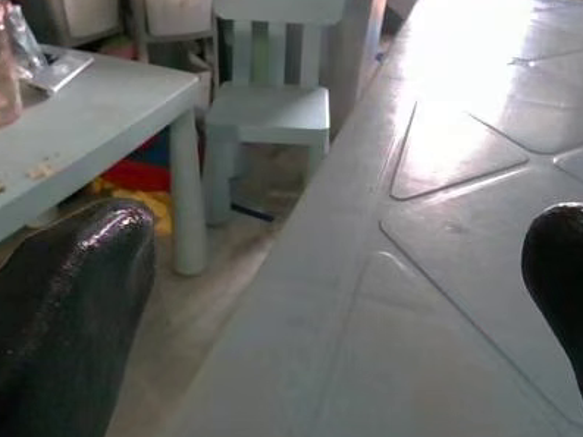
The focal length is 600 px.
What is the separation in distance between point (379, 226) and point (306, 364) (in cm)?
7.7

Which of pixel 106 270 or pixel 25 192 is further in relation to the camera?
pixel 25 192

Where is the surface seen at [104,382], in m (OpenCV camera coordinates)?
(-0.025, 0.022, 0.082)

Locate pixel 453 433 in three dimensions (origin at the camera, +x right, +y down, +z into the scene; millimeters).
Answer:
(40, 54, 150)

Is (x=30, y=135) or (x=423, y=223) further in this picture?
(x=30, y=135)

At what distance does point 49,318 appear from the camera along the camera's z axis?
0.07 metres

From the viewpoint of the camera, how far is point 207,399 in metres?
0.15

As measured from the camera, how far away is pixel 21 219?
2.539 ft

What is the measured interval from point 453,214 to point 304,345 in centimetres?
9.7

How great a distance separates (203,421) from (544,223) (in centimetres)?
9.6

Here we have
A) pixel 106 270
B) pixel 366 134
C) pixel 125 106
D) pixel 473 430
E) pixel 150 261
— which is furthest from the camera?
pixel 125 106

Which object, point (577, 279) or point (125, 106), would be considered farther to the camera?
point (125, 106)

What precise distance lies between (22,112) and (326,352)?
0.93 metres

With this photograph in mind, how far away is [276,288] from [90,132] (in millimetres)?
797

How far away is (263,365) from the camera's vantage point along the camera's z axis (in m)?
0.17

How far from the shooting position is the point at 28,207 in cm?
78.2

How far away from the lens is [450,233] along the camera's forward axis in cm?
22.6

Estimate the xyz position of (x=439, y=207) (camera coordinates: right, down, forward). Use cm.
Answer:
(6.0, -0.4, 24.3)

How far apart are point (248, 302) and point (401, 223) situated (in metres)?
0.07

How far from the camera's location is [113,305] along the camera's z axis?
0.278ft

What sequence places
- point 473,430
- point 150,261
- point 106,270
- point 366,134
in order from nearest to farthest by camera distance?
point 106,270 < point 150,261 < point 473,430 < point 366,134

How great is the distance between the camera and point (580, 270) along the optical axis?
0.09 metres

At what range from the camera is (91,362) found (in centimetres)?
7.7
